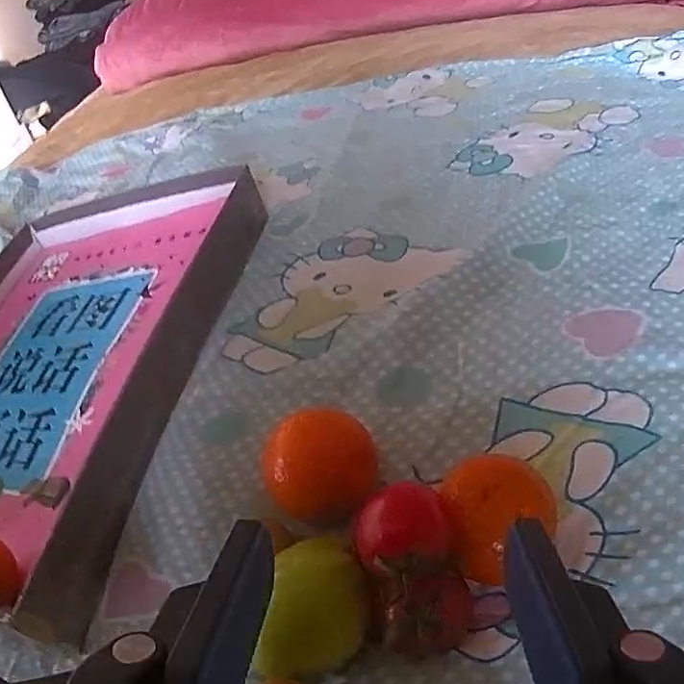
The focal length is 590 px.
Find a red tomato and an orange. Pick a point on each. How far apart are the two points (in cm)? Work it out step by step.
Red tomato: at (401, 531), depth ≈ 16.1 cm
Orange: at (316, 457), depth ≈ 20.1 cm
Gap in the image plane ≈ 3.3 cm
Depth gap = 20.1 - 16.1 = 4.0 cm
Total distance = √(gap in the image plane² + depth gap²) = √(3.3² + 4.0²) = 5.2 cm
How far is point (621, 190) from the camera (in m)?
0.306
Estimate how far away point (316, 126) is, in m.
0.463
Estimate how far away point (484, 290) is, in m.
0.277
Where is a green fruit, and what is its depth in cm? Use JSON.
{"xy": [316, 618], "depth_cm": 16.7}
